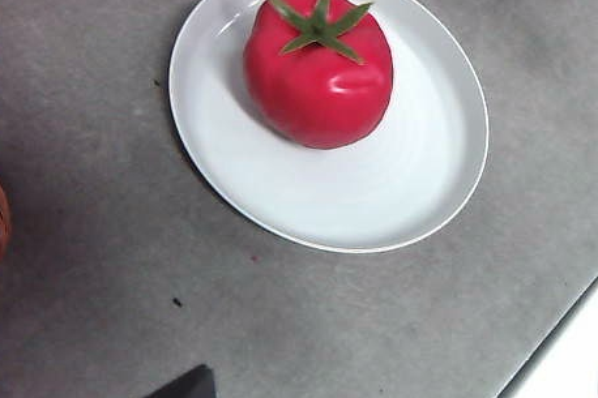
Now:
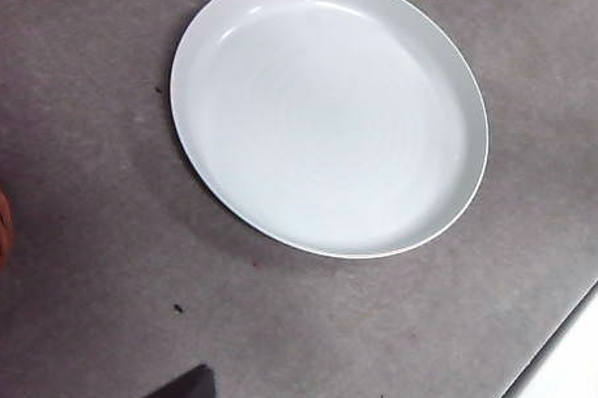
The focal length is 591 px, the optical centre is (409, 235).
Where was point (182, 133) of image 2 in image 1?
[181, 126]
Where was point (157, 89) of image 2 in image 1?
[156, 82]
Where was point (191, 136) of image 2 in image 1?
[190, 129]
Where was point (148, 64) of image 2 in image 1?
[147, 57]
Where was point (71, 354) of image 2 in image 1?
[70, 347]
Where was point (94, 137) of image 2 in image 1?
[93, 130]
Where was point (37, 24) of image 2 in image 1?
[35, 16]
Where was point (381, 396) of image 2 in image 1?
[381, 390]
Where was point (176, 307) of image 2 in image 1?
[176, 301]
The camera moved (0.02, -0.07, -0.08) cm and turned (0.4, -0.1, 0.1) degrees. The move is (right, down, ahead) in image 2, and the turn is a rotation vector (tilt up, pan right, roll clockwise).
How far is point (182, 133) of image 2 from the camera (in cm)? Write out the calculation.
In image 1: (181, 126)
Lens distortion: small
Without the rotation = (181, 126) rotated by (-0.4, 0.1, -0.1) degrees = (182, 131)
Disparity in y = 131 − 133 = -2 px, too small to triangulate
Depth by eye ≈ 30.9 cm
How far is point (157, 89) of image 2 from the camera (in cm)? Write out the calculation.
In image 1: (156, 82)
Lens distortion: small
Without the rotation = (156, 82) rotated by (-0.4, 0.1, -0.1) degrees = (157, 87)
Disparity in y = 87 − 89 = -2 px, too small to triangulate
Depth by eye ≈ 32.8 cm
